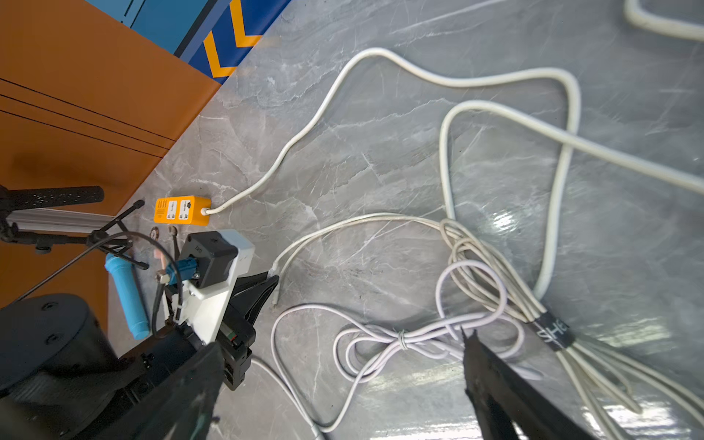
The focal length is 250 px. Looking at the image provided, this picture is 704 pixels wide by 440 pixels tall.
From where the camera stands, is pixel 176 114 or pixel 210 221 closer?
pixel 210 221

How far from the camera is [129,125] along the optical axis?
21.52 inches

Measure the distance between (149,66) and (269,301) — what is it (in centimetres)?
46.9

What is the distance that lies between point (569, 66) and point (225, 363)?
0.38m

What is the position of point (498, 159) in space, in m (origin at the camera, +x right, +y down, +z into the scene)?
(0.138, -0.046, 0.221)

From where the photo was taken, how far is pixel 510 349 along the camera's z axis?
0.20 m

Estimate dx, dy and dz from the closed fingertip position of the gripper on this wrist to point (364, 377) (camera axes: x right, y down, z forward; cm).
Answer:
(2.1, 11.0, 16.6)

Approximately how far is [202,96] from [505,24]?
1.872 ft

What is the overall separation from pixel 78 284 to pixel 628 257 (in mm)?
1070

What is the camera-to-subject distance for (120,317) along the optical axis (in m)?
0.62

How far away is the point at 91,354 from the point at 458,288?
0.883ft

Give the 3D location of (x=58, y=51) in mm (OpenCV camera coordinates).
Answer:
(-466, -248, 400)

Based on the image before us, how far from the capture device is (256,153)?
1.341 feet

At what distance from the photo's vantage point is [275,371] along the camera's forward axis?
328 millimetres

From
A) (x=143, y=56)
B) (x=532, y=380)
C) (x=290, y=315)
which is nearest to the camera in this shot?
(x=532, y=380)

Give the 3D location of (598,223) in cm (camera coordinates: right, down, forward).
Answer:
(18.7, 0.6, 18.1)

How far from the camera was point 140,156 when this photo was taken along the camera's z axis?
2.056 feet

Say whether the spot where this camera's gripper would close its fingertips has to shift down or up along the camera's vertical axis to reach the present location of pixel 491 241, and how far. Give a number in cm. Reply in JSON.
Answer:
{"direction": "up", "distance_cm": 2.9}

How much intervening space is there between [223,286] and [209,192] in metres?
0.33

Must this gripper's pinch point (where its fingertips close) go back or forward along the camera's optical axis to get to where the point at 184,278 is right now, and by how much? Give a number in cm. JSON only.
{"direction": "forward", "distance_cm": 9.5}

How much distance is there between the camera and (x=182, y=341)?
0.21m

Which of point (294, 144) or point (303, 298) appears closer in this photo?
point (303, 298)

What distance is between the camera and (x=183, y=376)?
0.246 ft

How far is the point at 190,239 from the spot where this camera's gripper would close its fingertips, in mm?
161

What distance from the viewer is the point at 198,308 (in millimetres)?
212

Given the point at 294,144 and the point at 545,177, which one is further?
the point at 294,144

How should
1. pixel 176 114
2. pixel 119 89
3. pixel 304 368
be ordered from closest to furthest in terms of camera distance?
pixel 304 368
pixel 119 89
pixel 176 114
